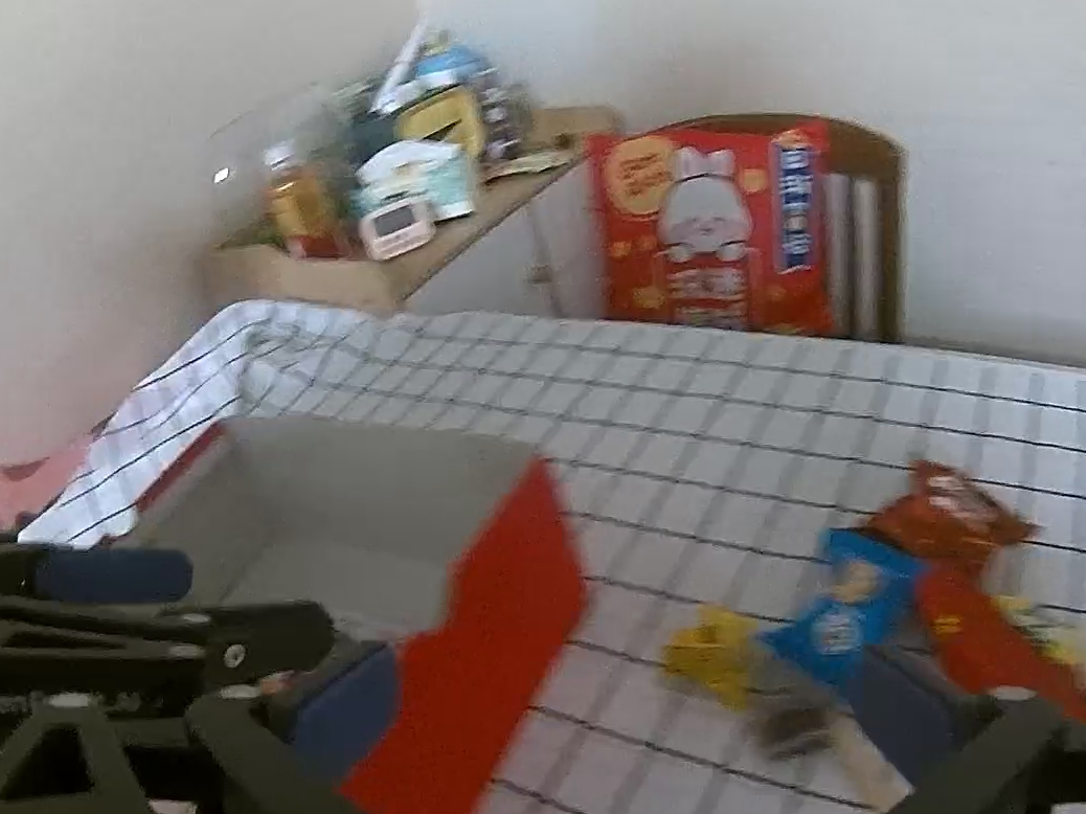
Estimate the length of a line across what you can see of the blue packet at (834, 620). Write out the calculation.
Actual size ~ 7.6 cm
Opposite edges: (802, 671), (883, 544)
Apparent size = sqrt((883 - 802)**2 + (671 - 544)**2) = 151 px
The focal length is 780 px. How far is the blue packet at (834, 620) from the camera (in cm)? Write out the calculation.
Depth = focal length * actual size / apparent size = 780 * 7.6 / 151 = 39.3 cm
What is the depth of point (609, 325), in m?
0.70
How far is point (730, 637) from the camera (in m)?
0.36
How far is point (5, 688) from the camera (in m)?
0.10
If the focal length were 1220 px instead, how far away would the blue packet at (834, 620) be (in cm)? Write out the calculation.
Depth = focal length * actual size / apparent size = 1220 * 7.6 / 151 = 61.4 cm
